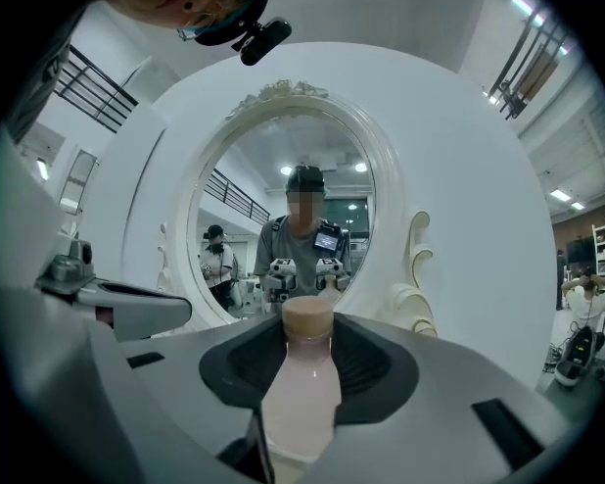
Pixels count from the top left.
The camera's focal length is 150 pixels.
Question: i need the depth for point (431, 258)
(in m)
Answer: Close to 0.187 meters.

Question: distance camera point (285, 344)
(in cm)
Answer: About 9.8 centimeters from the camera.

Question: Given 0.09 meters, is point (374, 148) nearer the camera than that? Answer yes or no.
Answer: No.

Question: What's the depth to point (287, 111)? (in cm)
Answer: It's 33.8 centimeters away.

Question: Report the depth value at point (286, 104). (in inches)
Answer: 12.8 inches, roughly.

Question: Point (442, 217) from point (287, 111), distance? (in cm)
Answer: Just about 46.3 centimeters.

